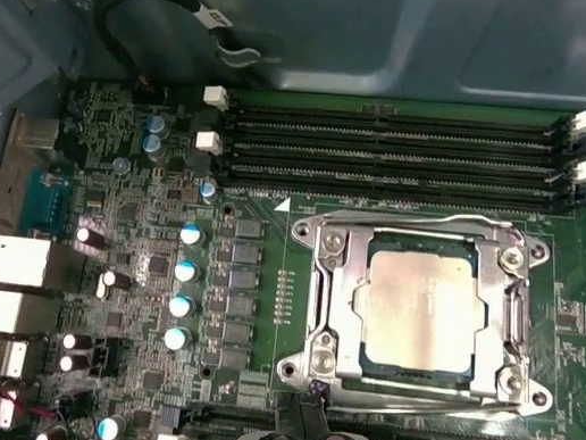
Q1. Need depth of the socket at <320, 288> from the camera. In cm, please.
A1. roughly 18.0 centimeters

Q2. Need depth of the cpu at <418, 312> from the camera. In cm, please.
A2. roughly 17.3 centimeters

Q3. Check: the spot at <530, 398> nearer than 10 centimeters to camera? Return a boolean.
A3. false

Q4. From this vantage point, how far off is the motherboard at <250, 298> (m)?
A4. roughly 0.177 meters

